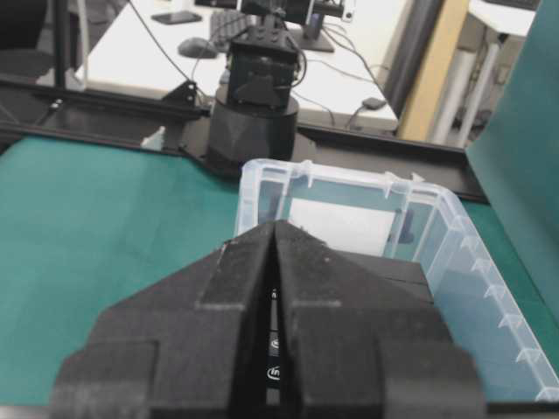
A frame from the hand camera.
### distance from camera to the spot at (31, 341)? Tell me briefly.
In this image, the depth of the spot at (31, 341) is roughly 482 mm.

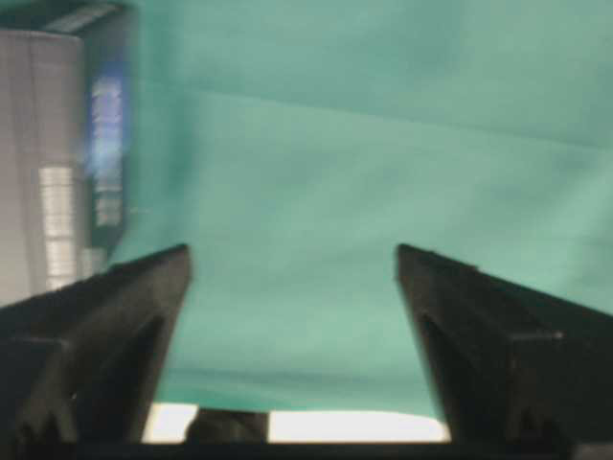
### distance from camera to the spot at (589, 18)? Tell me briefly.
In this image, the depth of the spot at (589, 18) is roughly 332 mm.

